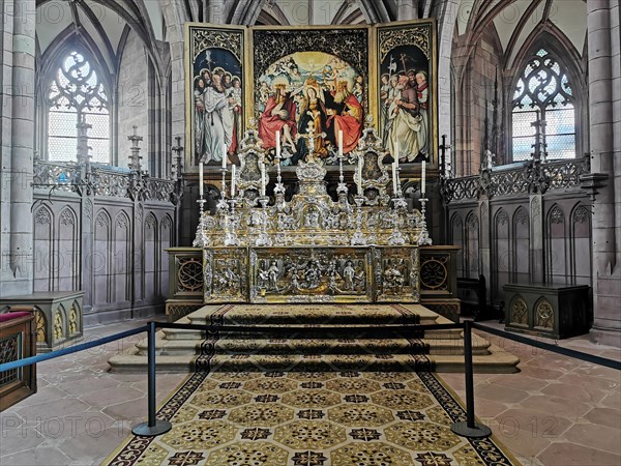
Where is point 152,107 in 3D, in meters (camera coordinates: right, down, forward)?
(-5.87, -4.68, 16.83)

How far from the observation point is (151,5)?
15.0 m

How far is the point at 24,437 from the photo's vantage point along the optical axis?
13.0 ft

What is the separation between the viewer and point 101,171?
1005cm

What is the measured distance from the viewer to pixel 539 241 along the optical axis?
9.62 meters

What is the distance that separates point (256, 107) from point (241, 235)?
288 cm

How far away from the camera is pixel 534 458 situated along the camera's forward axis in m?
3.52

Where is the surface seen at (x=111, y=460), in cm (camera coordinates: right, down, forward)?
(-155, 177, 352)

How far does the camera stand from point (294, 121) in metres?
9.35

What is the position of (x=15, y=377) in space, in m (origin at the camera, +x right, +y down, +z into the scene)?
(-3.28, 1.60, 5.02)

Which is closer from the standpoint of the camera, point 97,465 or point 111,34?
point 97,465

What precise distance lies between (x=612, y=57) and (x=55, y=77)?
18090 mm

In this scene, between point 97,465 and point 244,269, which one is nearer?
point 97,465

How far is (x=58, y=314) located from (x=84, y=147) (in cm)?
402

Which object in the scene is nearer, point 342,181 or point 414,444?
point 414,444

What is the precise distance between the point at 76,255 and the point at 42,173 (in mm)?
1801

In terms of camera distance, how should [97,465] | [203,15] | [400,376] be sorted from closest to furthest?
1. [97,465]
2. [400,376]
3. [203,15]

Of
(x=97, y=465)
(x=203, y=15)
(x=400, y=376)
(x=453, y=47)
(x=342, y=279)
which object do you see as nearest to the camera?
(x=97, y=465)

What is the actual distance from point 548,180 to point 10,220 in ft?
33.4

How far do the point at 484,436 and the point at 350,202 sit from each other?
20.3ft

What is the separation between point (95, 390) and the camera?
207 inches

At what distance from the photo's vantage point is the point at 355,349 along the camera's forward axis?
6.17 metres

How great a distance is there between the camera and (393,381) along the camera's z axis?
17.9 ft
